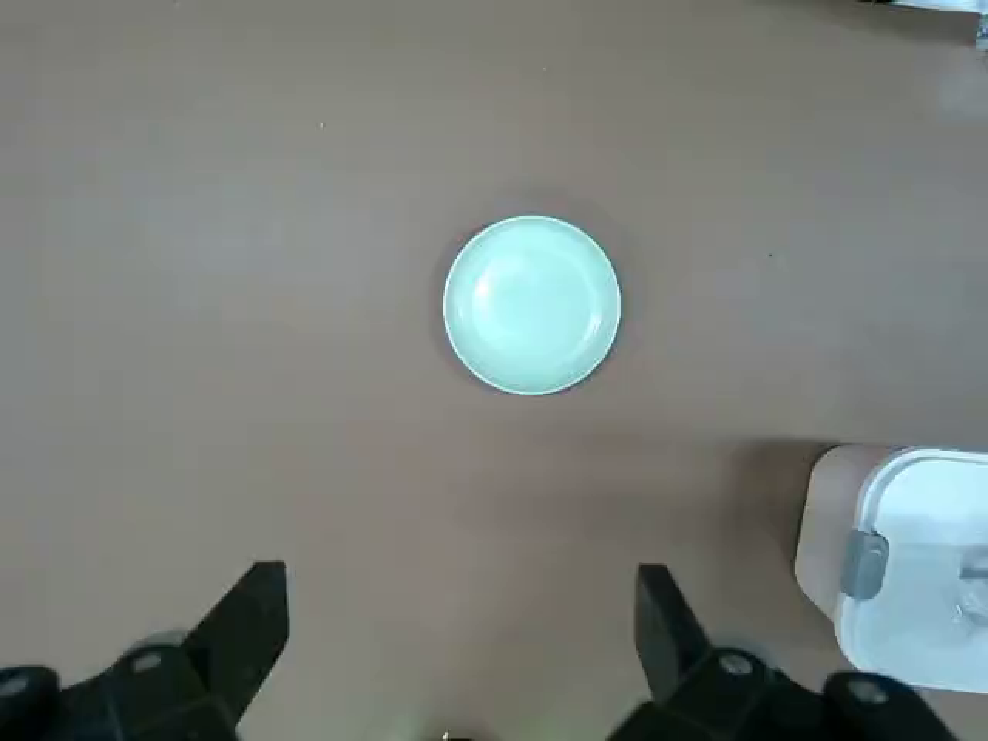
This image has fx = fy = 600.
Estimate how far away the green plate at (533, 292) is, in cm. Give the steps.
Actual size ≈ 19.9 cm
Edge pixels: (531, 216), (531, 394)
Size in the image = 394 - 216 = 178 px
Distance = focal length · actual size / size in the image = 600 · 19.9 / 178 = 67.1 cm
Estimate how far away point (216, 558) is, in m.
0.710
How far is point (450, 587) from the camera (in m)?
0.724
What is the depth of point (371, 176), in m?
0.677
